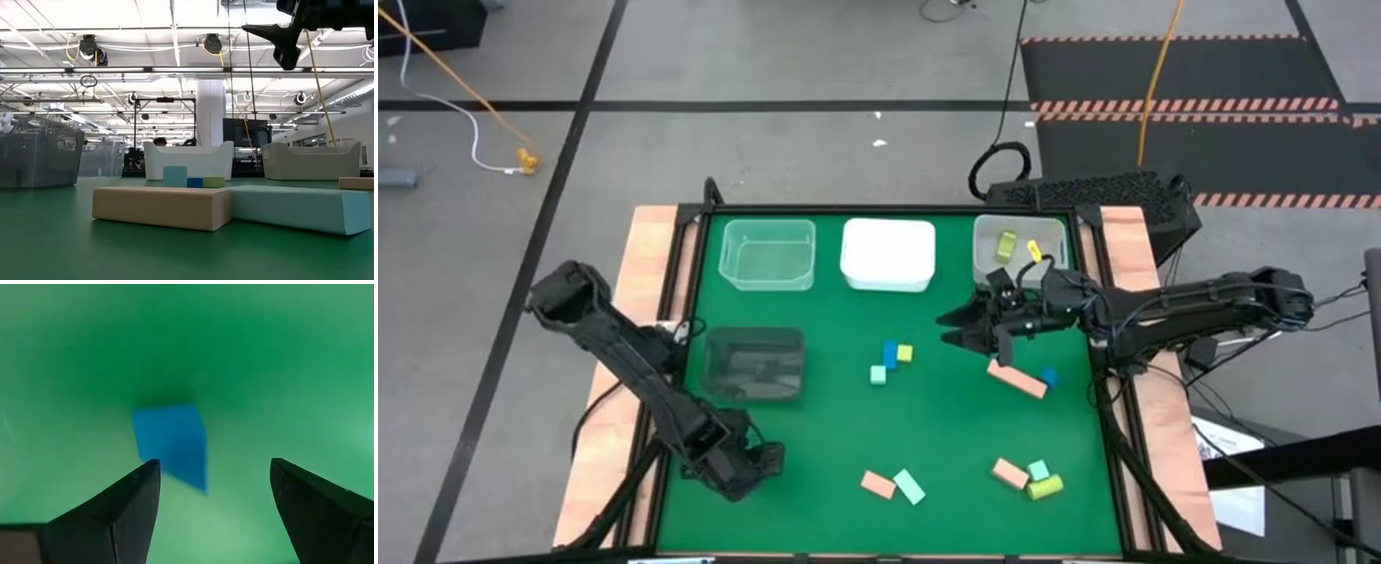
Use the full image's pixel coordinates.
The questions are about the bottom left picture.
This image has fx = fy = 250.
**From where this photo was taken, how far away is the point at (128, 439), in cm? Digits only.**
12

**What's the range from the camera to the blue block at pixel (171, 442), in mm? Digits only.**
111

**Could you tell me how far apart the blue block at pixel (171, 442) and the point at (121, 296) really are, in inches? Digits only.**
2

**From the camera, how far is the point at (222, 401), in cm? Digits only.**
12

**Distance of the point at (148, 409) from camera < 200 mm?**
Yes.

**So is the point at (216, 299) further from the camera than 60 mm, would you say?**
Yes.

